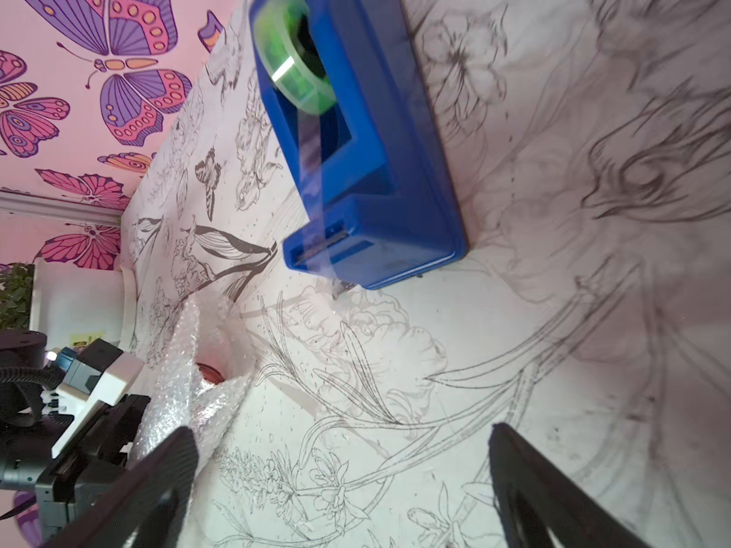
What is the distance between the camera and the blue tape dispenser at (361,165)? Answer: 122 mm
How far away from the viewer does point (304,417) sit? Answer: 215 mm
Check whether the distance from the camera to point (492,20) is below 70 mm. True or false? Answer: False
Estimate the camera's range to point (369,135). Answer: 119 mm
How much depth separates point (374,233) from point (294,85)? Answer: 20 mm
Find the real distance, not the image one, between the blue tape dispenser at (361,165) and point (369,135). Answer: 11 mm
